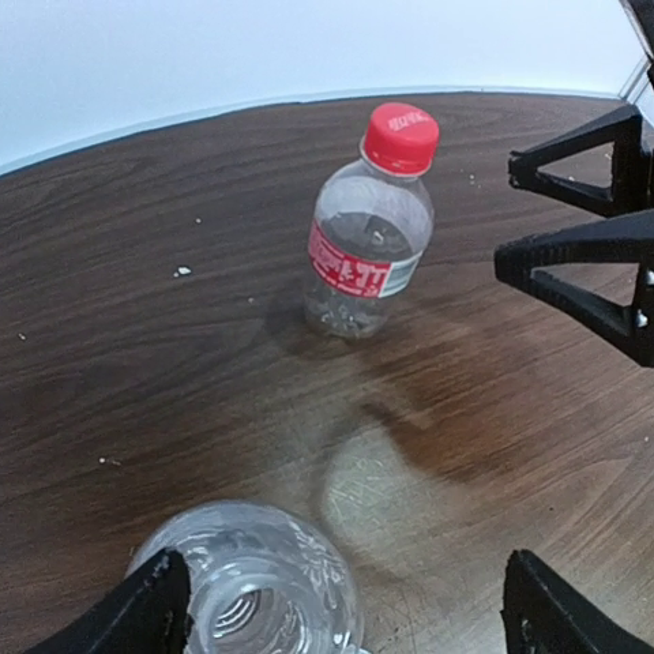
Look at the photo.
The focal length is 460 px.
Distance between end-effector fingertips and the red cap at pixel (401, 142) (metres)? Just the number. 0.156
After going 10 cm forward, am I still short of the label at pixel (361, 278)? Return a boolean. True
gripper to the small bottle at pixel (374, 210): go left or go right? right
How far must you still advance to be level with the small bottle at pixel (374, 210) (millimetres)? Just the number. 147
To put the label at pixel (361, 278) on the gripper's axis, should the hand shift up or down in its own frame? up
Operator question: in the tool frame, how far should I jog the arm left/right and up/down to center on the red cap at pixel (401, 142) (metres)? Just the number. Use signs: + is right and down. 0.022, -0.089
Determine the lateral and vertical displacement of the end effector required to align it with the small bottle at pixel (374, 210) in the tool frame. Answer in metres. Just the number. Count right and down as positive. 0.012, -0.057
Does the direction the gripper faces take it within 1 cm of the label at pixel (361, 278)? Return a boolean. False
